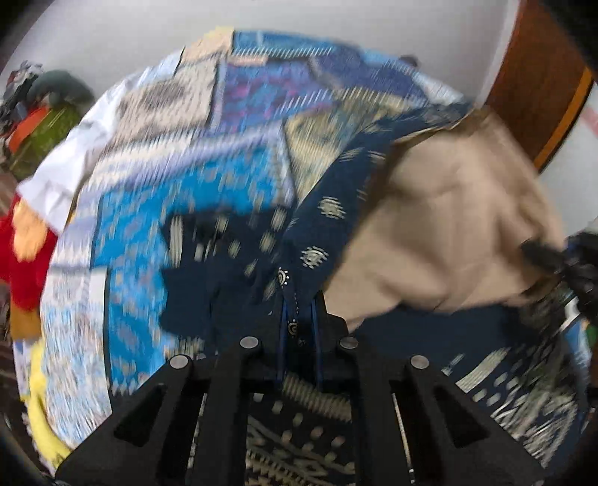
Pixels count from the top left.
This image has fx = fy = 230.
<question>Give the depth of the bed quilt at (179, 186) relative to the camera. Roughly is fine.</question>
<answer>~24cm</answer>
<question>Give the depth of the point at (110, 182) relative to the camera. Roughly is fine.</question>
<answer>~25cm</answer>
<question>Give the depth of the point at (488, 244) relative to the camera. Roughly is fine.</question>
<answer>~13cm</answer>
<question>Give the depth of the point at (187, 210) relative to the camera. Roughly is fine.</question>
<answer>~23cm</answer>
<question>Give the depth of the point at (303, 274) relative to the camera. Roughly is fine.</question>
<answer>~11cm</answer>
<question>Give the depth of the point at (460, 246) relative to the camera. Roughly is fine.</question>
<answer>~13cm</answer>
